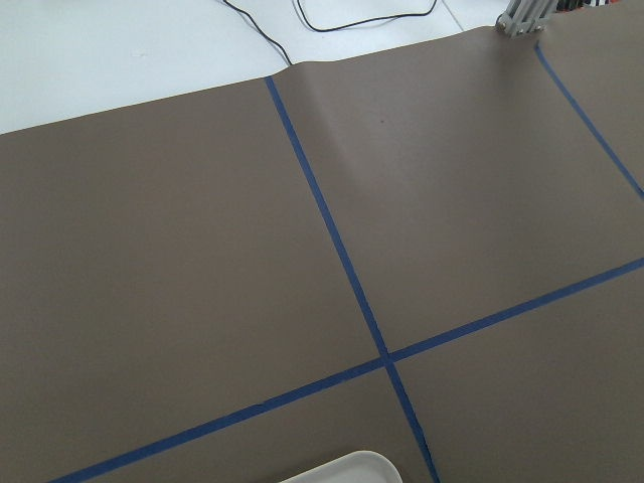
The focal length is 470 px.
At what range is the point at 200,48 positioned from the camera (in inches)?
30.66

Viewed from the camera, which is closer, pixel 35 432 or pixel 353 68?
pixel 35 432

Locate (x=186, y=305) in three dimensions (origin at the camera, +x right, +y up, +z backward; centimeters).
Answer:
(-14.1, -6.3, -48.5)

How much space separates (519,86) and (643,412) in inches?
17.27

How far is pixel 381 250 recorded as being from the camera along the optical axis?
20.93 inches

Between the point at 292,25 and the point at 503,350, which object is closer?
the point at 503,350

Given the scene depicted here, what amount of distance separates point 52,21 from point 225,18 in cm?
28.5

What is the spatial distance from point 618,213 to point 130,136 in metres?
0.609

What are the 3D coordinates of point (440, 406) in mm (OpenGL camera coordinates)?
(116, -160, -464)

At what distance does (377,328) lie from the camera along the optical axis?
49.2cm

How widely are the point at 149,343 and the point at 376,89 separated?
16.89 inches

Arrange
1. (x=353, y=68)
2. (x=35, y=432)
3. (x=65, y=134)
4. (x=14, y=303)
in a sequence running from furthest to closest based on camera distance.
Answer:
1. (x=353, y=68)
2. (x=65, y=134)
3. (x=14, y=303)
4. (x=35, y=432)

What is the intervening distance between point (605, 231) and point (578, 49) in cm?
31.1

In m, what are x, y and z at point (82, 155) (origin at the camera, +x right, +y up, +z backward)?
(-0.283, 0.105, -0.551)

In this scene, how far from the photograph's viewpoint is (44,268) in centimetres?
48.9

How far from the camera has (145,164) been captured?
0.553 metres

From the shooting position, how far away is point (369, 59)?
25.73 inches

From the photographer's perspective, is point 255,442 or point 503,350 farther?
point 503,350

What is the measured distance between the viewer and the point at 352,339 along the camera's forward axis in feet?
1.591

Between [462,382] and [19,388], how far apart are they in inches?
16.85

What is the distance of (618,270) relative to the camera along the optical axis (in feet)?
1.794

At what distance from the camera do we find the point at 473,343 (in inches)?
19.44

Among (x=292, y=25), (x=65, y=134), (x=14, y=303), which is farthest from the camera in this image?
(x=292, y=25)
